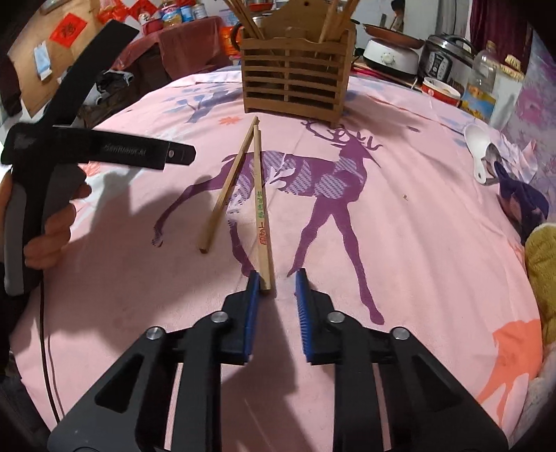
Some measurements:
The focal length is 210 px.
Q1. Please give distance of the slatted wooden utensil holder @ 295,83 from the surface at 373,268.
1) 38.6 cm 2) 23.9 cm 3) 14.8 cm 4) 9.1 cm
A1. 2)

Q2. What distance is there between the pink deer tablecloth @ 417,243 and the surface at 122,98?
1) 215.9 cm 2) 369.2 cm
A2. 1)

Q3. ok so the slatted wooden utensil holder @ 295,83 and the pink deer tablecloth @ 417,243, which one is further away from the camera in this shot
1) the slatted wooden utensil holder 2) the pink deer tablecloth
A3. 1)

